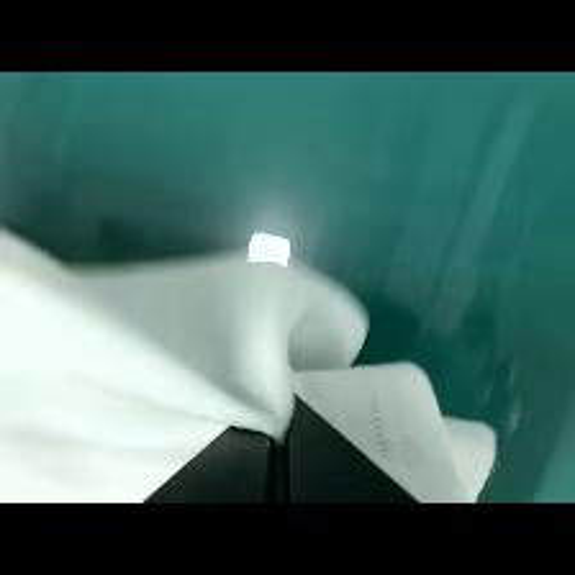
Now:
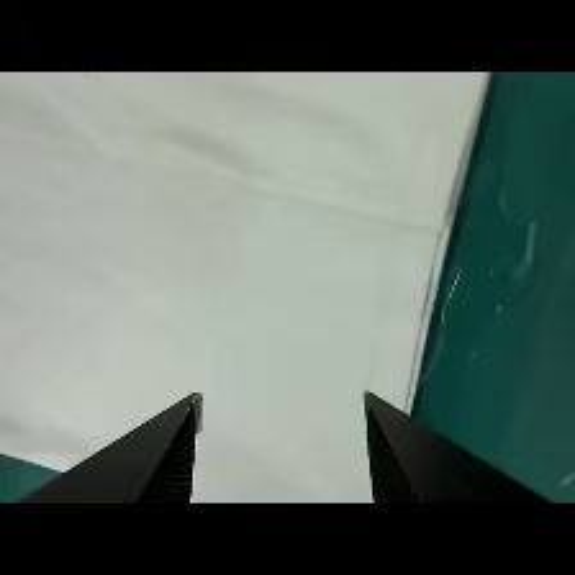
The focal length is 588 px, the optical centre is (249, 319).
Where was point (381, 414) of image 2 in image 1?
on the gripper
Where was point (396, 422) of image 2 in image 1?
on the gripper
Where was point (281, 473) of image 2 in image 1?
out of view
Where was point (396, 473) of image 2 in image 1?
on the gripper
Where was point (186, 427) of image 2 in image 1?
on the gripper
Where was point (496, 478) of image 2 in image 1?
on the gripper
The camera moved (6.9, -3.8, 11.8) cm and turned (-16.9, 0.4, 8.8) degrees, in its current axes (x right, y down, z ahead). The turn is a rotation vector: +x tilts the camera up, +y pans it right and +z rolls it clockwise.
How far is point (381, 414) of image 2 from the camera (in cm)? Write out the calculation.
In image 1: it moves with the camera, so can't triangulate
Estimated depth ≈ 15.4 cm
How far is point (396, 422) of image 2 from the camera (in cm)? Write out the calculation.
In image 1: it moves with the camera, so can't triangulate
Estimated depth ≈ 14.6 cm
